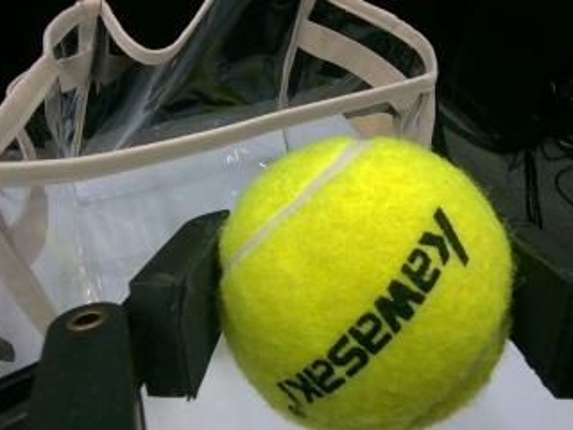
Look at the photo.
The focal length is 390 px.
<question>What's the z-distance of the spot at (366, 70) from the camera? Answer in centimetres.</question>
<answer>Maybe 32.5 centimetres.</answer>
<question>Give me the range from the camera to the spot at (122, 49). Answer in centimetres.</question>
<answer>The depth is 28.2 centimetres.</answer>
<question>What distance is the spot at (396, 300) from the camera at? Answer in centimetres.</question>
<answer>6.7 centimetres or so.</answer>
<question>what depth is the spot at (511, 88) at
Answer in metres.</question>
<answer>Roughly 1.357 metres.</answer>
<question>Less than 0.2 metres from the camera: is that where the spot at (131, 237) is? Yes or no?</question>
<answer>No</answer>
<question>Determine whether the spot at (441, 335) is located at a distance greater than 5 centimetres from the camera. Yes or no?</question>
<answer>Yes</answer>
